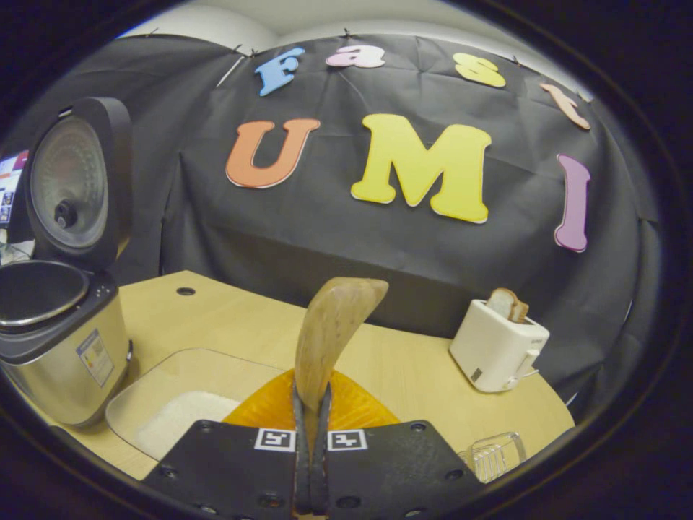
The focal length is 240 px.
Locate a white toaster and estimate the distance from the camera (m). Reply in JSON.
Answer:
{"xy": [496, 347], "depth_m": 0.352}

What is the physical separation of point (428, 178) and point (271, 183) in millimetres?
450

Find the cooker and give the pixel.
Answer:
(55, 347)

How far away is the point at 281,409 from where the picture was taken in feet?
0.27

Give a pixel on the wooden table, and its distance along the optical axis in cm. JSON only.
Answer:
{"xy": [254, 318], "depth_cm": 48.9}

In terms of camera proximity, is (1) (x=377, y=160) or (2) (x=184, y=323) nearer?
(2) (x=184, y=323)

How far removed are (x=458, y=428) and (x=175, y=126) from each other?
50.15 inches

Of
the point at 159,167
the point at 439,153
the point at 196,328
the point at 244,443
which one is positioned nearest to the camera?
the point at 244,443

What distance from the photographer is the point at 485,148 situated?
19.31 inches

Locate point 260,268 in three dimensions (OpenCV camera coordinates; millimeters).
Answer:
(-267, 25, 706)

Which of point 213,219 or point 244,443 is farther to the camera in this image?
point 213,219

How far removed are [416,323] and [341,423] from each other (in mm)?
577

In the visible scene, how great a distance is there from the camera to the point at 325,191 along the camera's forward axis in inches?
24.72

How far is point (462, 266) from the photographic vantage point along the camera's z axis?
0.55 m

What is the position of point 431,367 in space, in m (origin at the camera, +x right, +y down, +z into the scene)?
(0.182, 0.237, 0.416)

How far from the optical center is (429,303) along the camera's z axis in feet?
1.93

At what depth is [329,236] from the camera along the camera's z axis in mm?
635

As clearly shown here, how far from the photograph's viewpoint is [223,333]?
38.6 cm

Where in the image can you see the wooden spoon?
[330, 333]

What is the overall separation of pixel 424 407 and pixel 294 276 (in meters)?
0.52

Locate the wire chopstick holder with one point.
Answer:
[496, 453]

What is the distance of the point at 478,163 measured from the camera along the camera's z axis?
505mm
